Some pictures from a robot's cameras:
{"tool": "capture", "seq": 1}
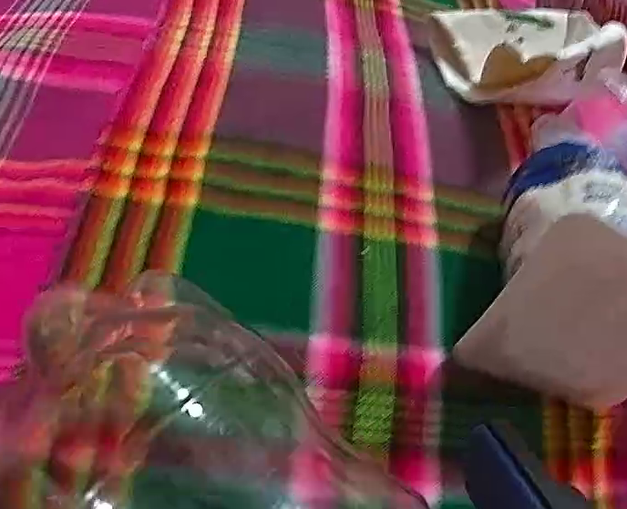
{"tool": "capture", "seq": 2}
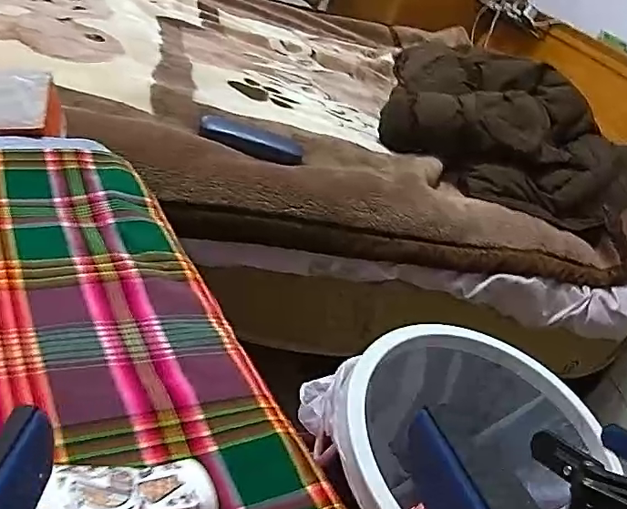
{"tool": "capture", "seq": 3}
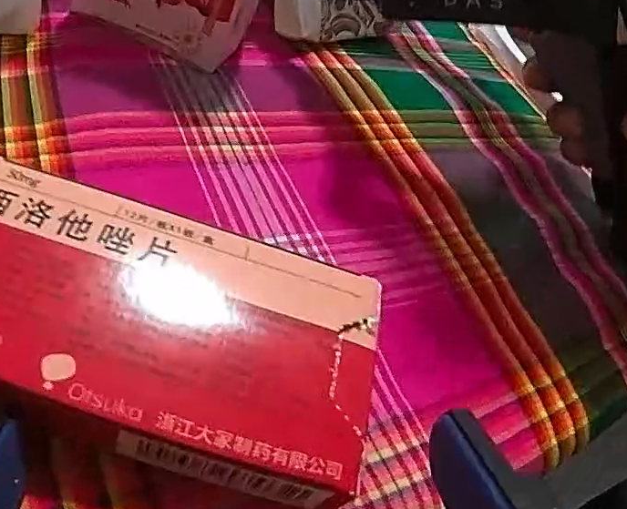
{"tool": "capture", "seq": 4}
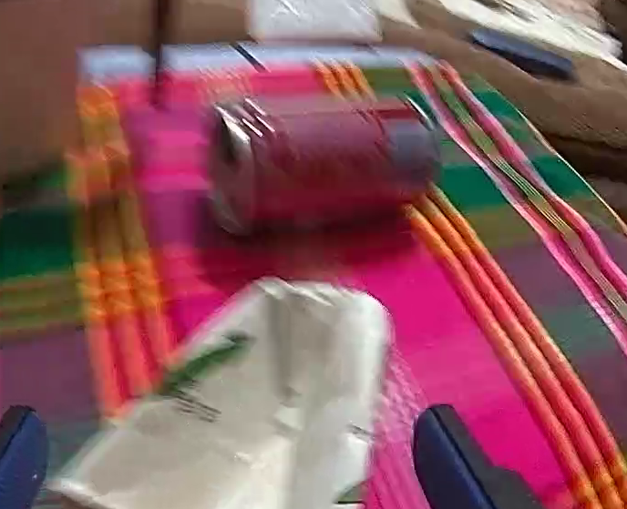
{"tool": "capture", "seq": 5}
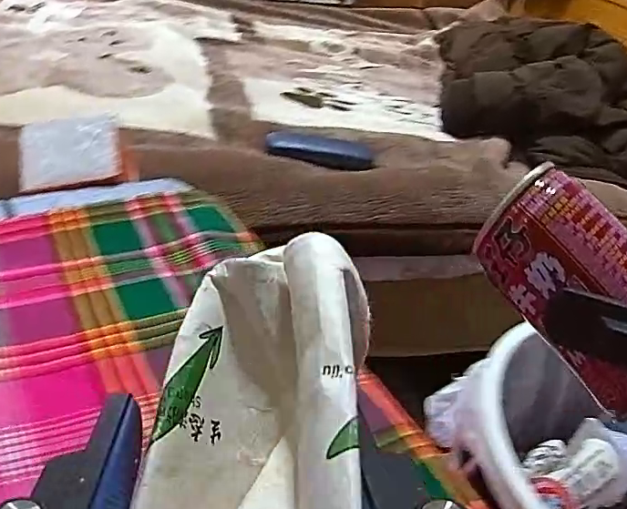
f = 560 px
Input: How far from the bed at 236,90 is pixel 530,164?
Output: 515 millimeters.
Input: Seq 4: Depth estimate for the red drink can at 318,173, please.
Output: 203 millimeters.
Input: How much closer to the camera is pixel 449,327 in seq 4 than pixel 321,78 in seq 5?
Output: 896 millimeters.
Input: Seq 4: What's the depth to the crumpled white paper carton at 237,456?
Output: 131 millimeters.
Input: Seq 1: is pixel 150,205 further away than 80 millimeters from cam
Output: Yes.
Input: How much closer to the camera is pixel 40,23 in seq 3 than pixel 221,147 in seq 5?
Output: 505 millimeters.
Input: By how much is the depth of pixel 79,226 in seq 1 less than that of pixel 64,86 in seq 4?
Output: 68 millimeters.
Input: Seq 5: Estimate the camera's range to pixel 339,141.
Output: 787 millimeters.
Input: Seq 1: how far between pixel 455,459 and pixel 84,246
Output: 113 millimeters.
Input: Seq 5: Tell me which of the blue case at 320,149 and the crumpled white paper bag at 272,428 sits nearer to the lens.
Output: The crumpled white paper bag.
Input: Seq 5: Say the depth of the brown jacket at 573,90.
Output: 892 millimeters.
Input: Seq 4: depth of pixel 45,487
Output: 134 millimeters.
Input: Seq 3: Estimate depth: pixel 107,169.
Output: 161 millimeters.
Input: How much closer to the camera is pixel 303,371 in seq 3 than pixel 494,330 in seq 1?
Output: 23 millimeters.
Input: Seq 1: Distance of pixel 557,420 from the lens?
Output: 154 millimeters.
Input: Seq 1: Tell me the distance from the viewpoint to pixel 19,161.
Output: 147 millimeters.
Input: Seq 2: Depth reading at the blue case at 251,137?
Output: 756 millimeters.
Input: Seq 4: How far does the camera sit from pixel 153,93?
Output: 240 millimeters.
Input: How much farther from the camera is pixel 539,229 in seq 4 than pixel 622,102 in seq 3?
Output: 81 millimeters.
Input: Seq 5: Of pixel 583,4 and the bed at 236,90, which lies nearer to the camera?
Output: The bed at 236,90.
